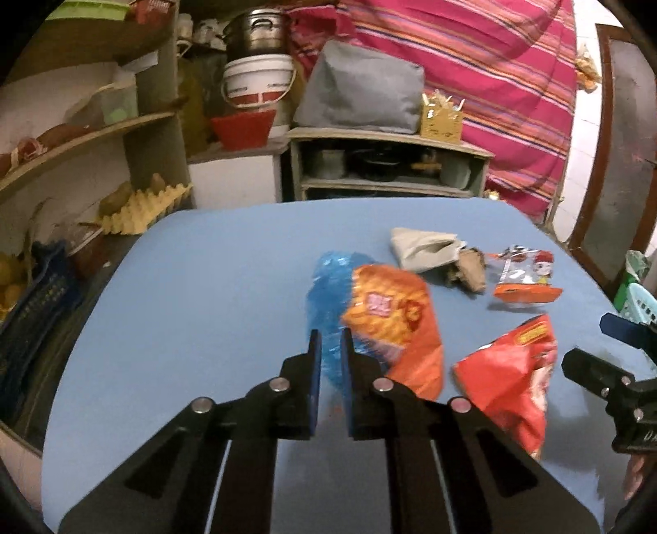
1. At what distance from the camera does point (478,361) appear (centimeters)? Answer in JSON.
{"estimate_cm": 13.7}
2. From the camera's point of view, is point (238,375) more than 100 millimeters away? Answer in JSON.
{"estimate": true}
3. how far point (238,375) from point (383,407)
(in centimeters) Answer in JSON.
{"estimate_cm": 13.7}
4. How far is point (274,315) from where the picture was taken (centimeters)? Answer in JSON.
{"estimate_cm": 21.8}
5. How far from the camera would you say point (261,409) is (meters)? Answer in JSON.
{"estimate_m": 0.063}
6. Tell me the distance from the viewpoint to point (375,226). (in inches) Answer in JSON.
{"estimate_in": 13.4}
